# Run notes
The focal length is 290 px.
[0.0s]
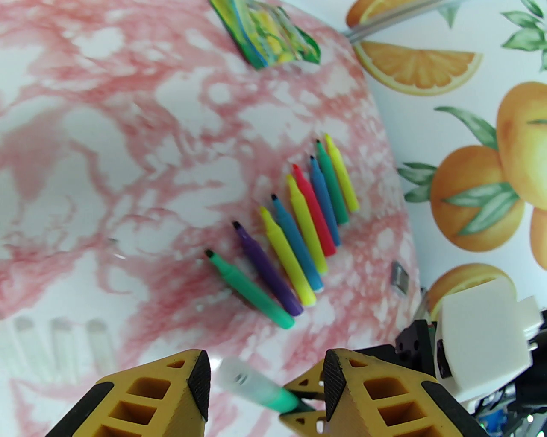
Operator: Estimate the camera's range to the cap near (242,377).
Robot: 0.105 meters
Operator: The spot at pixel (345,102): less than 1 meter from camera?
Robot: yes
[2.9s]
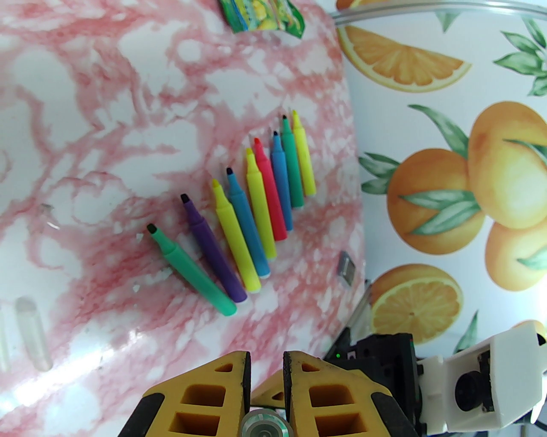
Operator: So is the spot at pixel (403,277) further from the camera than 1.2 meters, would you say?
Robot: no
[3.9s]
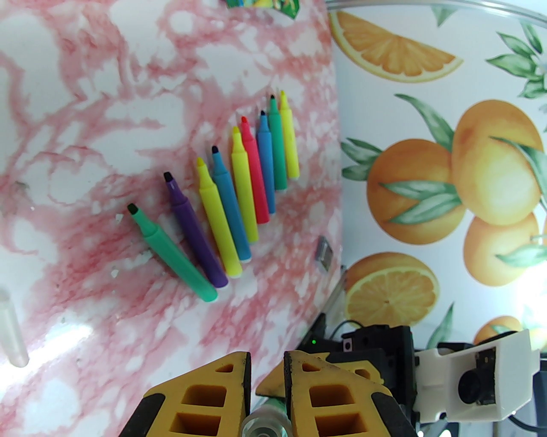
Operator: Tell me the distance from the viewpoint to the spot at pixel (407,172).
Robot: 0.632 meters
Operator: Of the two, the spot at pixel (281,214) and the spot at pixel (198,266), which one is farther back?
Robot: the spot at pixel (281,214)
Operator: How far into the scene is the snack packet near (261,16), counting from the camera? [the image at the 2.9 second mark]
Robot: 0.264 meters
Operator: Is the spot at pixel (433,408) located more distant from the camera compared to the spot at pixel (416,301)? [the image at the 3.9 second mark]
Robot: no
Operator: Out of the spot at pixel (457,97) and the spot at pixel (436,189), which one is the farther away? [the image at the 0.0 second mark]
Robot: the spot at pixel (436,189)
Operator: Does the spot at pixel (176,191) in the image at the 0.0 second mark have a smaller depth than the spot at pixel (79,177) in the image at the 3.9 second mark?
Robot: no
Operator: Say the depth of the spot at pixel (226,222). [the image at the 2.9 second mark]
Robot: 0.257 meters
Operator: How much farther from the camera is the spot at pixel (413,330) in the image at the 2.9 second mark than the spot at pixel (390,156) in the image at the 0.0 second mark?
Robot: 0.114 meters
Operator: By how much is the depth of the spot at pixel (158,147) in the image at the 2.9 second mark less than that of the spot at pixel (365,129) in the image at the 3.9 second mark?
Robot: 0.447 meters
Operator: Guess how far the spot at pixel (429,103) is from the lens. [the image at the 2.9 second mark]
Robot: 0.556 meters
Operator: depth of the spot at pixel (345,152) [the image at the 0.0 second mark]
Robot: 0.437 meters
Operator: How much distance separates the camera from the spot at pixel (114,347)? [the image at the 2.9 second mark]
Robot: 0.169 meters
